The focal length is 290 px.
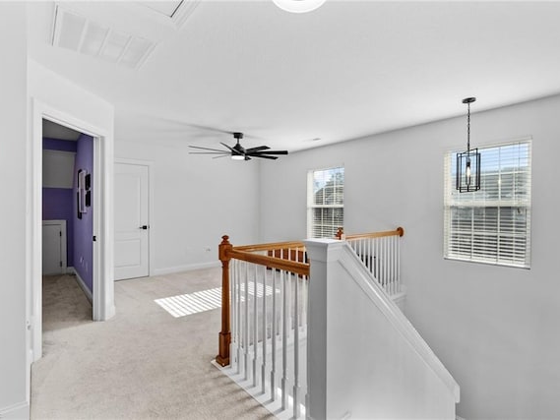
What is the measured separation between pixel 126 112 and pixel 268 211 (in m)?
3.83

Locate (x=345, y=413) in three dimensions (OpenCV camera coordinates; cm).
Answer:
(33, 102, 146)

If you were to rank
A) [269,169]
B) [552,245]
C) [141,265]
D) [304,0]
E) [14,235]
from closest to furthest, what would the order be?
1. [304,0]
2. [14,235]
3. [552,245]
4. [141,265]
5. [269,169]

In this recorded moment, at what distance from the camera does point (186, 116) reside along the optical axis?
12.6ft

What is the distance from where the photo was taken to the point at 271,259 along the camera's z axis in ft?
6.26

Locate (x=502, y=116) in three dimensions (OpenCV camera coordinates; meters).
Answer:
(2.67, -1.12, 3.48)

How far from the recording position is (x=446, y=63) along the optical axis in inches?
94.5

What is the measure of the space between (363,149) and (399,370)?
379cm

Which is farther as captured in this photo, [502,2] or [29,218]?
[29,218]

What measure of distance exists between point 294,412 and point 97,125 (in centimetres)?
331

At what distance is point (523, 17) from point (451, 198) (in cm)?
249

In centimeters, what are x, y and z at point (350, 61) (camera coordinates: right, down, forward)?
(58, -121, 237)

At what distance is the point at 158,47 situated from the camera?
2177 millimetres

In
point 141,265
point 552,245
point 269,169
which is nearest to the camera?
point 552,245

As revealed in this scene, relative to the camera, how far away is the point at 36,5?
5.70 feet

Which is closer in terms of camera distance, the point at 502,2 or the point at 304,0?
the point at 304,0

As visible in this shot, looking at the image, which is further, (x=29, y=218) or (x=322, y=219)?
(x=322, y=219)

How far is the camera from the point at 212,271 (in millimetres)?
5893

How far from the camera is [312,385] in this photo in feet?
4.70

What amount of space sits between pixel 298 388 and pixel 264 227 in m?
5.28

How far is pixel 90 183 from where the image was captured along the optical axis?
4.11 metres

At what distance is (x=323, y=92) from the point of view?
10.00ft

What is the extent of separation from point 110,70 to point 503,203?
14.5 feet
